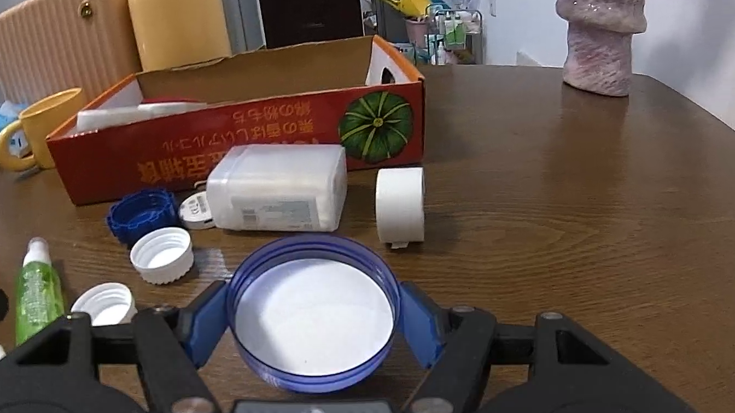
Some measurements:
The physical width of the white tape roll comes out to 27 mm.
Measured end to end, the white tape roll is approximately 48 mm.
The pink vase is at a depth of 378 mm.
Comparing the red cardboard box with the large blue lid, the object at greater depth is the red cardboard box.
